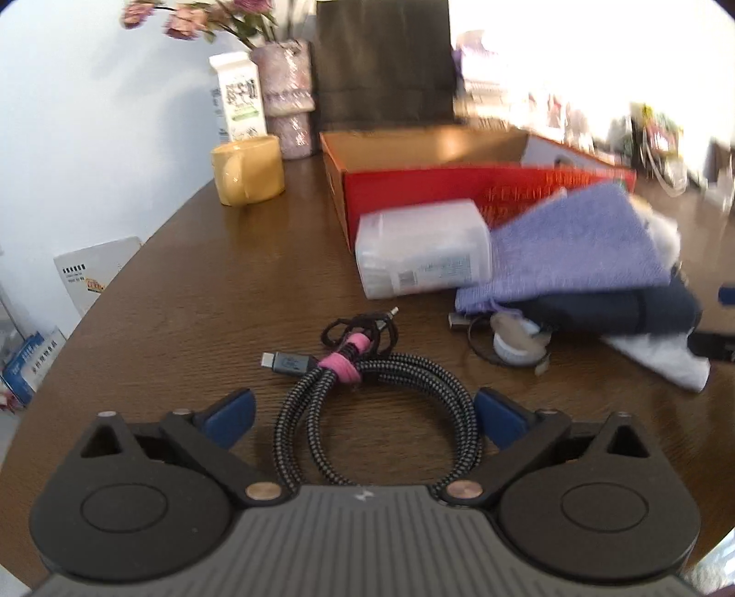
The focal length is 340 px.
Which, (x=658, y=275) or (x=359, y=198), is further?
(x=359, y=198)

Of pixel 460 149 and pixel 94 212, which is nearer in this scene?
pixel 460 149

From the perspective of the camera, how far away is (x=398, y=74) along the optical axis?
0.528 m

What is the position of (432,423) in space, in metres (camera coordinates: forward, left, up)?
(0.154, -0.032, -0.055)

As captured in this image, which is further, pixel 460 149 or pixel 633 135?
pixel 633 135

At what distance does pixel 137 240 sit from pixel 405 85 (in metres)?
0.801

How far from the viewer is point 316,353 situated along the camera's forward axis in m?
0.196

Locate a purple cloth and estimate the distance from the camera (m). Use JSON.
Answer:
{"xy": [570, 248], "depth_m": 0.194}

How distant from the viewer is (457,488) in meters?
0.060

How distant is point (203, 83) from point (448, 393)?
809mm

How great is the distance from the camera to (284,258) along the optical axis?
0.289 m

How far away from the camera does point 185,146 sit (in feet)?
2.210

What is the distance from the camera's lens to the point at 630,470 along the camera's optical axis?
52 mm

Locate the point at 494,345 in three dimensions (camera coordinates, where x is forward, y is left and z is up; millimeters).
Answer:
(183, -73, -22)

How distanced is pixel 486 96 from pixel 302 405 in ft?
2.092

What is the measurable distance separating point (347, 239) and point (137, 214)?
2.602 feet

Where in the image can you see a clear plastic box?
(423, 255)

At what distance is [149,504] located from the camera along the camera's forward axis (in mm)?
46

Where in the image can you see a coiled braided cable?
(377,413)

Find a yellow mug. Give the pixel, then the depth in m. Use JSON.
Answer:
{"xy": [248, 169], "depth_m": 0.384}

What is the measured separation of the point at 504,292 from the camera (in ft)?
0.627
